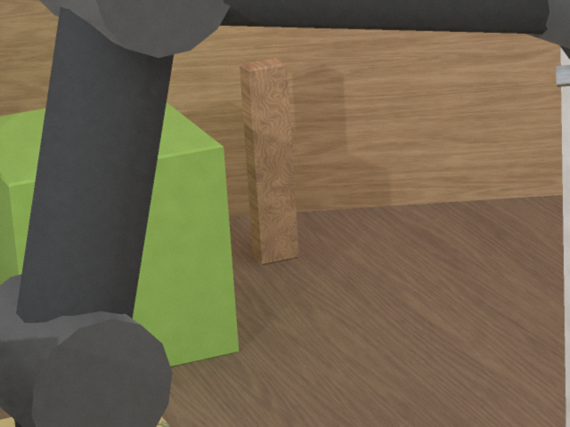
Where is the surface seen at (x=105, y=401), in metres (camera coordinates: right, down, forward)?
(-0.119, 0.124, 1.379)

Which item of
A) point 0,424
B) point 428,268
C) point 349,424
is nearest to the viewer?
point 0,424

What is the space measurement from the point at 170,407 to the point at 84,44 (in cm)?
222.8

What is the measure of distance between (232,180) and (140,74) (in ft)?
9.836

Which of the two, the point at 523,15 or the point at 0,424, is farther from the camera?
the point at 0,424

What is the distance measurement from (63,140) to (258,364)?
7.655 feet

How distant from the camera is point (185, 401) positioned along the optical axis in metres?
3.540

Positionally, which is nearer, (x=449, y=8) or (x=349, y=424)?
(x=449, y=8)

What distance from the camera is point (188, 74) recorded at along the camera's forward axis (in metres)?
4.259

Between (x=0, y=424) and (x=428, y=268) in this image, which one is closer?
(x=0, y=424)

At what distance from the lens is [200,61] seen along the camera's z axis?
4.250 metres

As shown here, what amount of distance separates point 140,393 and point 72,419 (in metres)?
0.050

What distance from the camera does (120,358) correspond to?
1.376 meters

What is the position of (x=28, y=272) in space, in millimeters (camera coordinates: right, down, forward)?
(-171, 39, 1387)

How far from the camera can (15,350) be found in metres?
1.380

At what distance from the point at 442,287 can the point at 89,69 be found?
2.645 metres

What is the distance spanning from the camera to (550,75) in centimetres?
427.9

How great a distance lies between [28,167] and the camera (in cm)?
352.4

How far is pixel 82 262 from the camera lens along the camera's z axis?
4.478ft

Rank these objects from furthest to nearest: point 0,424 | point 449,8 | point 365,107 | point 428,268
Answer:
point 365,107 > point 428,268 > point 0,424 > point 449,8

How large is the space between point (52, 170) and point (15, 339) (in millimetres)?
117

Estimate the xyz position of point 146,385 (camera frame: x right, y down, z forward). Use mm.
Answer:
(-92, 115, 1392)

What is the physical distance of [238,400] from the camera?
3.531 meters
